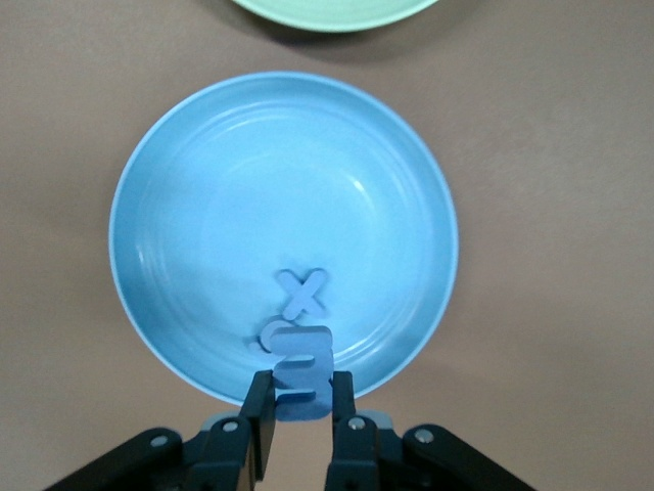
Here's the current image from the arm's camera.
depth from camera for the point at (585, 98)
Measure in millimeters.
239 mm
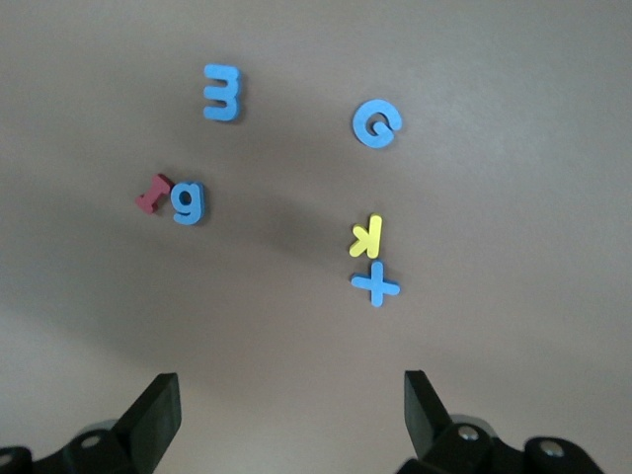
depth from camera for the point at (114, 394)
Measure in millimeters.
371 mm
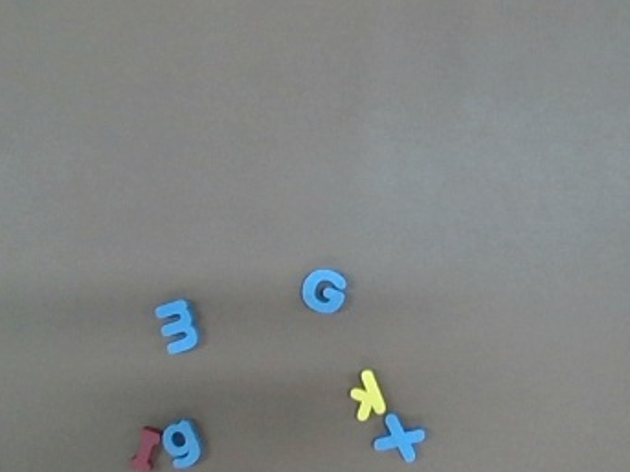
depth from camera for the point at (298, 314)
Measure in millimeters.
526 mm
